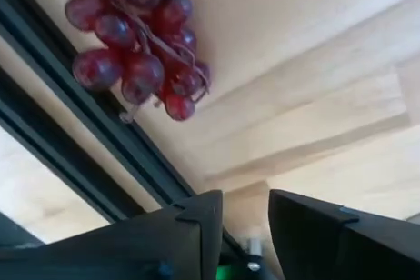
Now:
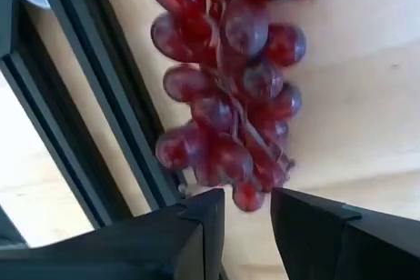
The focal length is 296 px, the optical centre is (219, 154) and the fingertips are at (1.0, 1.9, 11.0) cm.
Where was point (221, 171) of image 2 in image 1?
[138, 81]
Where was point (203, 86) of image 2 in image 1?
[100, 9]
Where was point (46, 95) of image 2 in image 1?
out of view
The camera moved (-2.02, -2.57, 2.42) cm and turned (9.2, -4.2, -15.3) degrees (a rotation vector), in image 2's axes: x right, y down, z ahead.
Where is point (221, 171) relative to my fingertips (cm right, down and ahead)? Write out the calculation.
Same point in image 1: (138, 81)
Lens distortion: small
Without the rotation = (138, 81) rotated by (-9.2, 4.2, 15.3) degrees = (178, 115)
Disparity in y = 115 - 171 = -56 px
Pixels from centre = 115 - 154 = -39 px
Depth = (focal length * move down - pixels from centre * move ahead) / disparity = (296 * (-2.57) - (-39) * 2.42) / (-56) = (-760.72 - (-94.38)) / (-56) = -666.34 / (-56) = 11.9 cm
Right of the camera = (x - centre x) * depth / focal length = (221 - 219) * 11.9 / 296 = 0.1 cm
Down from the camera = (y - centre y) * depth / focal length = (171 - 154) * 11.9 / 296 = 0.7 cm
Offset = (right, down, depth) - fingertips = (0.1, 0.7, 11.9) - (1.0, 1.9, 11.0) = (-0.9, -1.2, 0.9) cm
If I closed now, would that point be between the fingertips? maybe
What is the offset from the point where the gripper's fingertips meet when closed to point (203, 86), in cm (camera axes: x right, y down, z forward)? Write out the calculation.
Same point in image 1: (100, 9)
Lens distortion: small
Without the rotation = (100, 9) rotated by (-9.2, 4.2, 15.3) degrees = (164, 45)
Disparity in y = 45 - 86 = -41 px
Pixels from centre = 45 - 154 = -109 px
Depth = (focal length * move down - pixels from centre * move ahead) / disparity = (296 * (-2.57) - (-109) * 2.42) / (-41) = (-760.72 - (-263.78)) / (-41) = -496.94 / (-41) = 12.1 cm
Right of the camera = (x - centre x) * depth / focal length = (203 - 219) * 12.1 / 296 = -0.7 cm
Down from the camera = (y - centre y) * depth / focal length = (86 - 154) * 12.1 / 296 = -2.8 cm
Offset = (right, down, depth) - fingertips = (-0.7, -2.8, 12.1) - (1.0, 1.9, 11.0) = (-1.7, -4.7, 1.1) cm
If I closed now, would that point be between the fingertips? no
